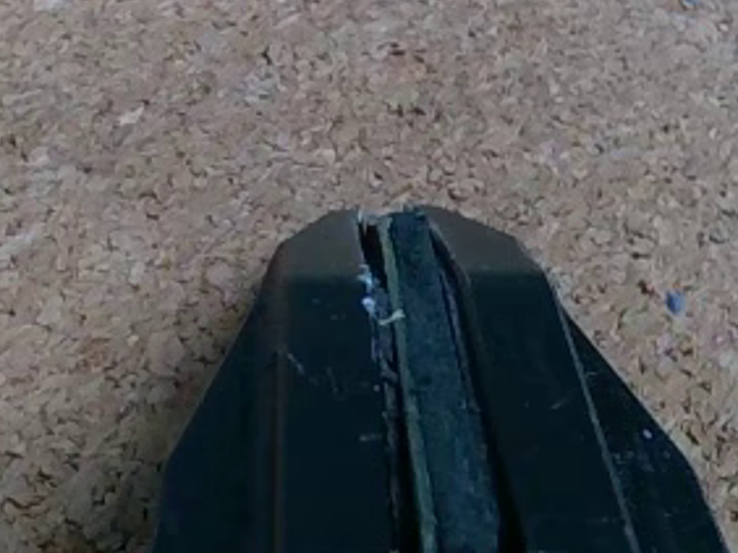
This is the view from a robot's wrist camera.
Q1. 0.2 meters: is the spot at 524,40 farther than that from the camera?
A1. no

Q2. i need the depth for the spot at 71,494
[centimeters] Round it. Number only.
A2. 9

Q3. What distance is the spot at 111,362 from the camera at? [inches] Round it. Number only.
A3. 4

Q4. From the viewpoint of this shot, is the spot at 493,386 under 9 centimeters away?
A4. yes

